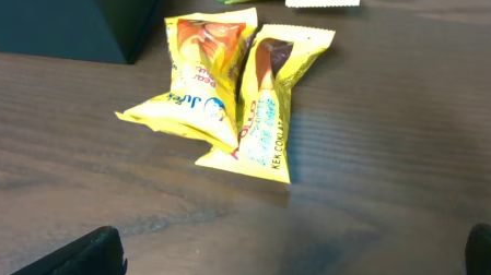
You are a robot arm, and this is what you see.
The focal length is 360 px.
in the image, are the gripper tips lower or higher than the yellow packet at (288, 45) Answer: lower
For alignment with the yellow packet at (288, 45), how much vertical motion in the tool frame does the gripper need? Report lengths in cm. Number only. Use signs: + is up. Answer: 2.4
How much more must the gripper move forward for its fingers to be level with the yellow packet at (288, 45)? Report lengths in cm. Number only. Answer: 15.0
